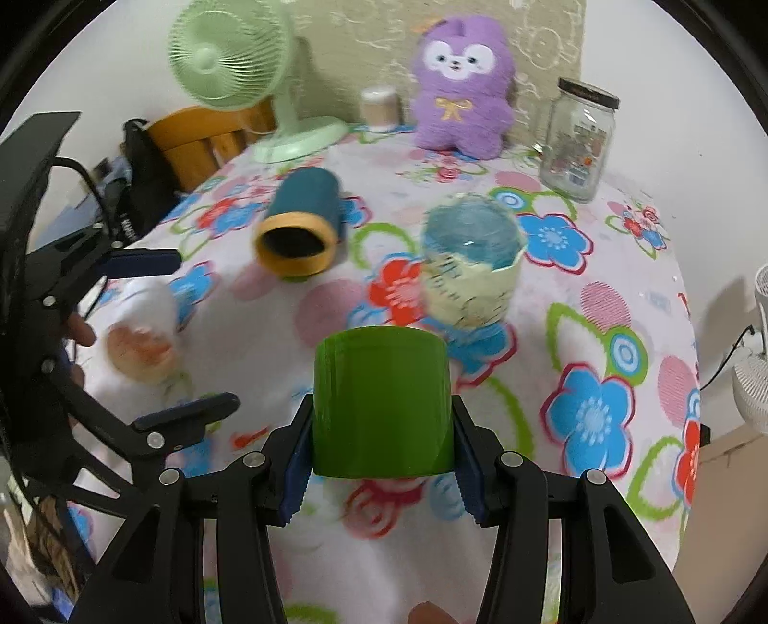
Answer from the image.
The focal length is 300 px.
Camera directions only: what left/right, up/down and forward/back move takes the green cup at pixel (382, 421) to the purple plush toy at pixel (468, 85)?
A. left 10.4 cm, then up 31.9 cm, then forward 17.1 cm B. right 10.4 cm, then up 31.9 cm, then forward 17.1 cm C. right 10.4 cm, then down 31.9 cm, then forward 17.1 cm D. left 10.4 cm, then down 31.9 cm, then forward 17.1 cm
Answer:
B.
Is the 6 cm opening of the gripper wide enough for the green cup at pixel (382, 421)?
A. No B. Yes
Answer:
B.
